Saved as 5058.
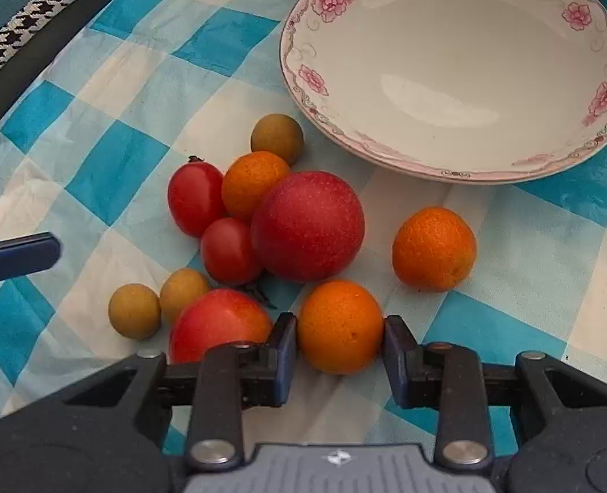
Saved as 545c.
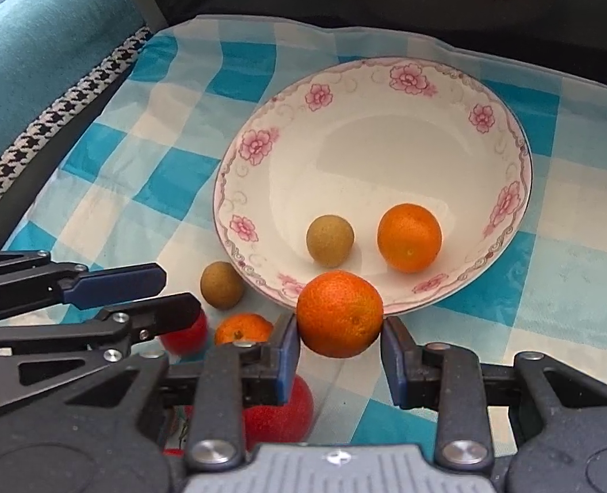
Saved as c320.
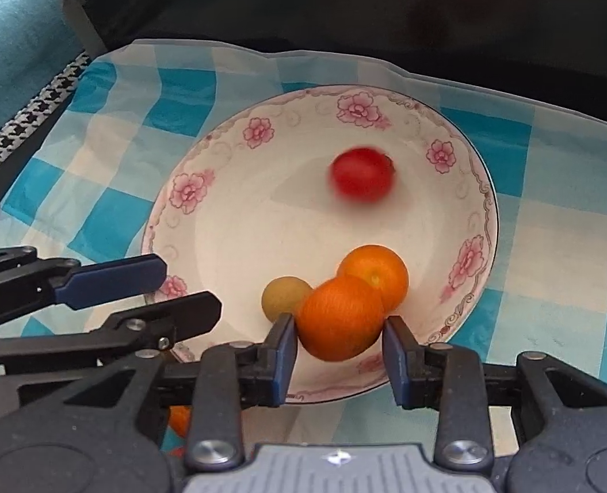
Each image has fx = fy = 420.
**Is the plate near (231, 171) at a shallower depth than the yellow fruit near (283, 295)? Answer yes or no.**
No

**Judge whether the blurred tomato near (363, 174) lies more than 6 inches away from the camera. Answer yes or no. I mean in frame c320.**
Yes

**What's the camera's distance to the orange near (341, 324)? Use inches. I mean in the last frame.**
The camera is 5 inches from the orange near (341, 324).

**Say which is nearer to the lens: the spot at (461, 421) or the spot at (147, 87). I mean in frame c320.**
Closer: the spot at (461, 421)

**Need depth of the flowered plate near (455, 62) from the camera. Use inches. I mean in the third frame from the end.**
8 inches or so.

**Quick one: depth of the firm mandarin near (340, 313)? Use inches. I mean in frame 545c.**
The depth is 5 inches.

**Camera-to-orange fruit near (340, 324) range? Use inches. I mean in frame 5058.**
The orange fruit near (340, 324) sits about 5 inches away.

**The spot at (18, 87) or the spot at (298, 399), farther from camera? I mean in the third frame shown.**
The spot at (18, 87) is the more distant one.

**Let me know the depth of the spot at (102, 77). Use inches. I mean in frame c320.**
13 inches, roughly.

